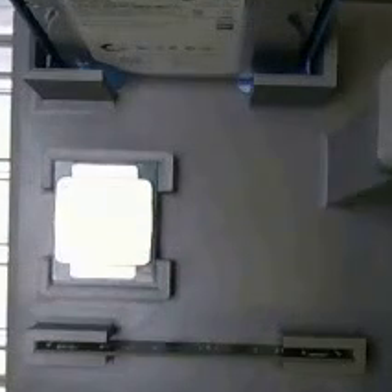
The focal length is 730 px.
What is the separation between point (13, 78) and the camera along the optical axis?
0.338 meters

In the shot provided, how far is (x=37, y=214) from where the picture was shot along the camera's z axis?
33.1 cm

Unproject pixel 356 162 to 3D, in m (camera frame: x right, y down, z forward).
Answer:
(0.056, -0.011, 0.256)

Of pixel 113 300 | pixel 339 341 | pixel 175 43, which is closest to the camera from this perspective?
pixel 175 43

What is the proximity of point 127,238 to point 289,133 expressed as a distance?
87 mm

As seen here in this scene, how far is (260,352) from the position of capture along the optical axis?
321 millimetres

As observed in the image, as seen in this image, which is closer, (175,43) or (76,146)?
(175,43)

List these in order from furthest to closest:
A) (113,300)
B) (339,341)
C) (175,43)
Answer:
(113,300) → (339,341) → (175,43)

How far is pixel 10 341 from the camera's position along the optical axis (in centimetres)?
32.7

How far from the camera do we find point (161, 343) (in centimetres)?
32.3

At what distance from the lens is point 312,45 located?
0.938ft

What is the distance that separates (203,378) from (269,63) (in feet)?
0.459

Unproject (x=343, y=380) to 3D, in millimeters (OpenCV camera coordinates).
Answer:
(66, 83, 320)

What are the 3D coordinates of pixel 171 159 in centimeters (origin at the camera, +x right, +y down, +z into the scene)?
(-1.0, -1.5, 32.1)

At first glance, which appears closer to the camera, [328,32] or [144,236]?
[328,32]

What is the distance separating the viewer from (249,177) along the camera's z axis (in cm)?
32.9

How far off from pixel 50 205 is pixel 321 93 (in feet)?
0.422

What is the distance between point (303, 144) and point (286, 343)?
9.0 centimetres

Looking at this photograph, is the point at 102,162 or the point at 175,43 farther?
the point at 102,162

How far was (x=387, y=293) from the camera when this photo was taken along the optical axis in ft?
1.060

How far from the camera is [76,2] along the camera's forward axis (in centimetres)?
24.7

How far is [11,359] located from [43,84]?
124mm
